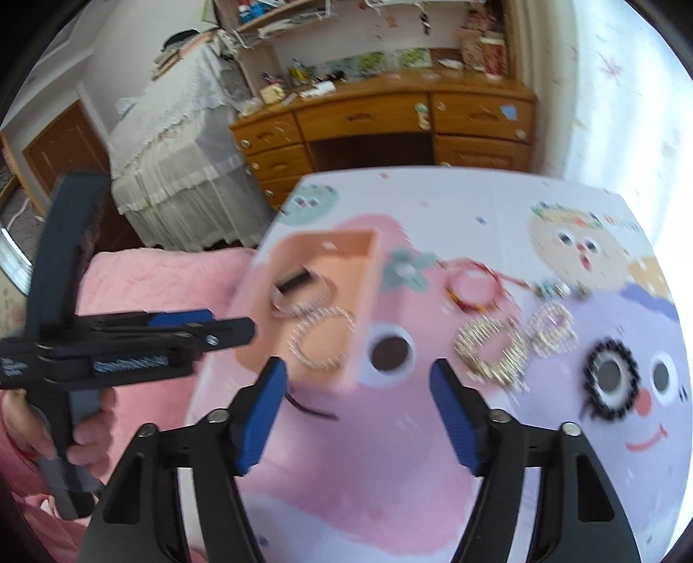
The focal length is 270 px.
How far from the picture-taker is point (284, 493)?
211 millimetres

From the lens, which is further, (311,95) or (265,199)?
(265,199)

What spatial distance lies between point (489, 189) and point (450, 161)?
0.559 meters

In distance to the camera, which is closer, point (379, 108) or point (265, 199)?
point (379, 108)

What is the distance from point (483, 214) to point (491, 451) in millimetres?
367

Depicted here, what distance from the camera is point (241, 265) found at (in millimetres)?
630

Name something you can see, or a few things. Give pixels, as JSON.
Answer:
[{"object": "orange box", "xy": [368, 286]}, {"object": "gold chain", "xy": [494, 351]}, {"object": "red bracelet", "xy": [474, 288]}, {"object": "black bead bracelet", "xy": [611, 381]}, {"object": "pearl necklace", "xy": [323, 342]}, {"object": "pearl bracelet", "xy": [550, 329]}]

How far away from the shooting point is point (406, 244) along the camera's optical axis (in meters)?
0.351

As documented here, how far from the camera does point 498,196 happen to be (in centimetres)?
36.7

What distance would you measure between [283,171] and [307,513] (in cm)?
122.0

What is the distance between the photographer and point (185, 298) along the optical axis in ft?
1.976

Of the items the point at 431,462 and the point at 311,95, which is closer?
the point at 431,462

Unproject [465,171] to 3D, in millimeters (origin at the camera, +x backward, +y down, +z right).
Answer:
(-419, -231, 197)

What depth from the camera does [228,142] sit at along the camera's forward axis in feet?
3.325

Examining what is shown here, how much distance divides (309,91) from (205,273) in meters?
0.791

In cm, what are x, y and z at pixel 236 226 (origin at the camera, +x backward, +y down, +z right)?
(-127.7, -38.3, -65.0)

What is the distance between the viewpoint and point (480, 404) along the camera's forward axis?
0.078 metres

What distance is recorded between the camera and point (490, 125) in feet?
2.149
